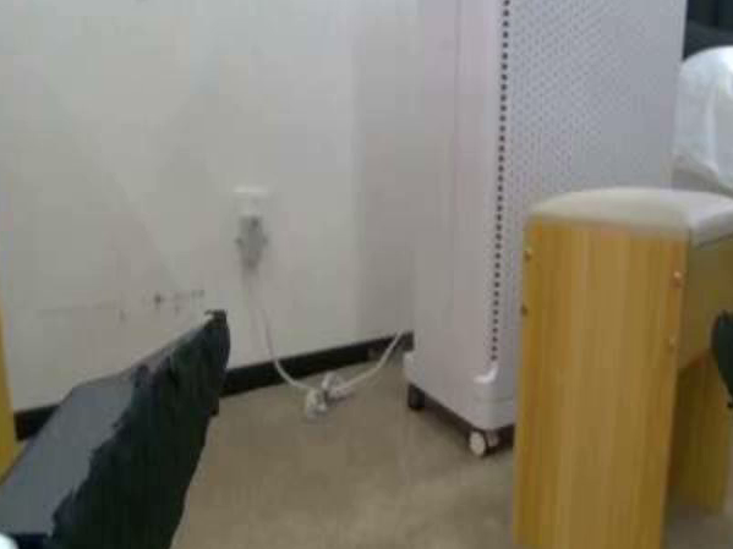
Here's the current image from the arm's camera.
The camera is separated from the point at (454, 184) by 121.0 centimeters.
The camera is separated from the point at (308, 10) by 153.4 centimeters.
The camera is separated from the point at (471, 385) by 119.5 centimeters.
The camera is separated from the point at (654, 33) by 123.2 centimeters.
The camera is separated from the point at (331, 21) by 156.5 centimeters.
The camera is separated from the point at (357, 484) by 110.9 centimeters.
